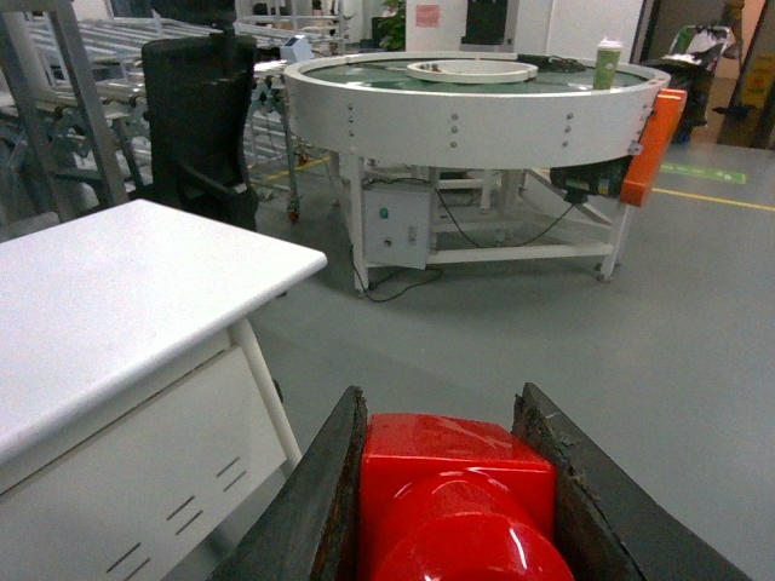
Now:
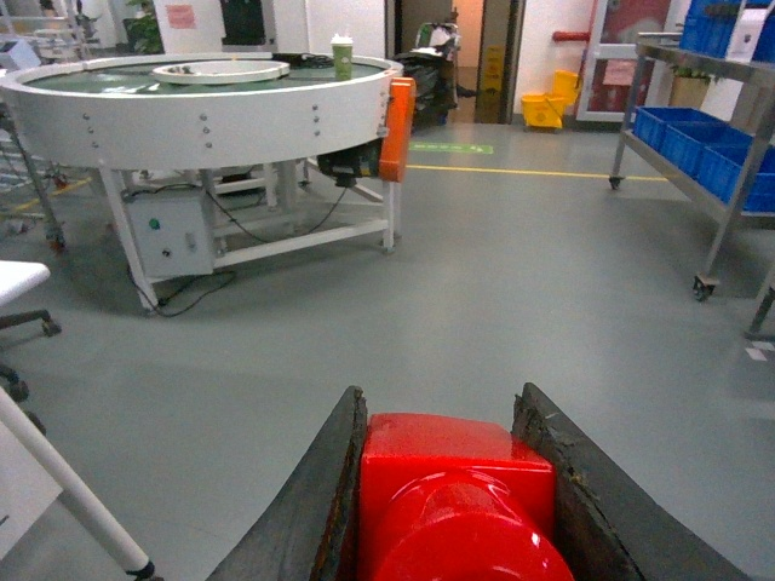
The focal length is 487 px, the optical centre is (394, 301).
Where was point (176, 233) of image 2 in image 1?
[401, 224]
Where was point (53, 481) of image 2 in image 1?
[278, 442]
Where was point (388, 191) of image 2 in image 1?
[621, 214]
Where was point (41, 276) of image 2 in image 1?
[321, 263]
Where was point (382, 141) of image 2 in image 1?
[631, 158]
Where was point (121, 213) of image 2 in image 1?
[358, 199]
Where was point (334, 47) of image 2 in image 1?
[601, 52]
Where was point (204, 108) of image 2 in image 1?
[457, 107]
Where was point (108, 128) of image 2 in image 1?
[366, 120]
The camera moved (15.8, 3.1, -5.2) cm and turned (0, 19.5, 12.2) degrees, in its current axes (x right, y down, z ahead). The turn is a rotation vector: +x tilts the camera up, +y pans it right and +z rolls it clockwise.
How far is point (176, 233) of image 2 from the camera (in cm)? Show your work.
Match in image 1: (401, 224)
Lens distortion: small
Corrected for the turn = (401, 224) rotated by (0, -19.5, -12.2) degrees = (213, 238)
Parallax in x = 213 - 176 = 37 px
Pixels from centre = 213 - 394 = -181 px
Depth = (focal length * move right - pixels from centre * move ahead) / parallax = (487 * 15.8 - (-181) * (-5.2)) / 37 = (7694.6 - 941.2) / 37 = 6753.4 / 37 = 182.5 cm
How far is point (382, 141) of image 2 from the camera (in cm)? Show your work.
Match in image 1: (631, 158)
Lens distortion: small
Corrected for the turn = (631, 158) rotated by (0, -19.5, -12.2) degrees = (419, 144)
Parallax in x = 419 - 382 = 37 px
Pixels from centre = 419 - 394 = 25 px
Depth = (focal length * move right - pixels from centre * move ahead) / parallax = (487 * 15.8 - 25 * (-5.2)) / 37 = (7694.6 - (-130)) / 37 = 7824.6 / 37 = 211.5 cm
